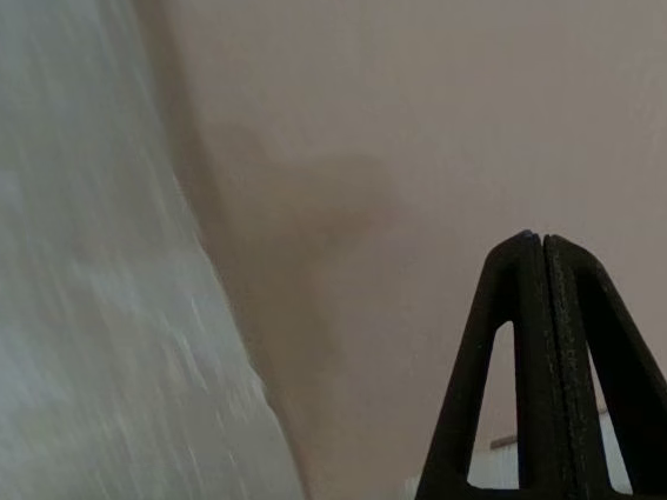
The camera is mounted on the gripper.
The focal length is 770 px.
- Looking at this photo, what's the depth of the point at 199,395?
- about 34.6 cm
- Give me the range from the camera to the point at 202,315.
- about 33.6 cm
- Along the viewing direction, how far away is the point at 37,174?
- about 30.8 cm
- Give me the depth of the point at 45,391.
- about 33.5 cm
- closest to cam between the point at 212,385 and the point at 25,92?
- the point at 25,92
- Could you estimate how far the point at 81,25 is from the camera?
- about 29.2 cm
- What's the straight distance from the point at 81,25 over to the point at 25,92?
- about 3.1 cm
- Please estimate how far the point at 202,315 lies from the point at 212,385.
- about 3.3 cm
